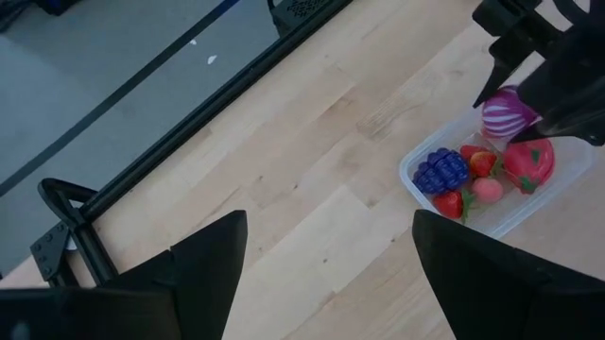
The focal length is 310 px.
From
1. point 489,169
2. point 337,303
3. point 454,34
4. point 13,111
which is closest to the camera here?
point 489,169

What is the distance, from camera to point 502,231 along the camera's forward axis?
0.345 meters

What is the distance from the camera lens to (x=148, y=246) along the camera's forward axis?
418 mm

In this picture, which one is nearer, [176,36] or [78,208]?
[78,208]

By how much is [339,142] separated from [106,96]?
168.6 cm

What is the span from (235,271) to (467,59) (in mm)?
445

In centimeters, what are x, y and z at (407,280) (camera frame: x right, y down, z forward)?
(11.8, 12.4, 34.9)

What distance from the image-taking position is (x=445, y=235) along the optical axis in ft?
0.283

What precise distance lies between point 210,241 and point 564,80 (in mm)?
240

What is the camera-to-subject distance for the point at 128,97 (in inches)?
62.83

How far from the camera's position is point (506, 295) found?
0.212ft

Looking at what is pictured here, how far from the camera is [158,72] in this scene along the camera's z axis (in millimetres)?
1609

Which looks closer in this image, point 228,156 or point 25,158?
point 228,156

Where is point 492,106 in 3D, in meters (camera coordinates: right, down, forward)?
(0.189, -0.067, 0.306)

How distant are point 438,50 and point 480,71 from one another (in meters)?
0.064

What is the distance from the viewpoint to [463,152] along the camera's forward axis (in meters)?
0.355

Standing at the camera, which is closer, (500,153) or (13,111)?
(500,153)

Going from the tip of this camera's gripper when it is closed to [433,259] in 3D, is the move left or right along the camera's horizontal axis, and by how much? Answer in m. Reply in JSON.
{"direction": "right", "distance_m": 0.029}

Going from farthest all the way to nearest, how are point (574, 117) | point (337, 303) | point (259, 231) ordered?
point (259, 231) → point (337, 303) → point (574, 117)

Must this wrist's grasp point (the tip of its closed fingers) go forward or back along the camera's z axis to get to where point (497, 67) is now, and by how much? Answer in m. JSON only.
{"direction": "forward", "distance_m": 0.165}

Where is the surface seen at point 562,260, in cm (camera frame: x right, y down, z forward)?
(28.0, 9.5, 32.8)

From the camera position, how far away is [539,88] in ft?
0.690

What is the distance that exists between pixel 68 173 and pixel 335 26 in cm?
164.0

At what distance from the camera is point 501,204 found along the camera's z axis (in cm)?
35.4

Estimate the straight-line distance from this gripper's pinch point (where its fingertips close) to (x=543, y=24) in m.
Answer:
0.266

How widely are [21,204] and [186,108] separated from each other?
96.4 centimetres

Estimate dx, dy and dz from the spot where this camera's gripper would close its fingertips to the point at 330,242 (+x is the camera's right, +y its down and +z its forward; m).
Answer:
(0.021, 0.067, 0.267)
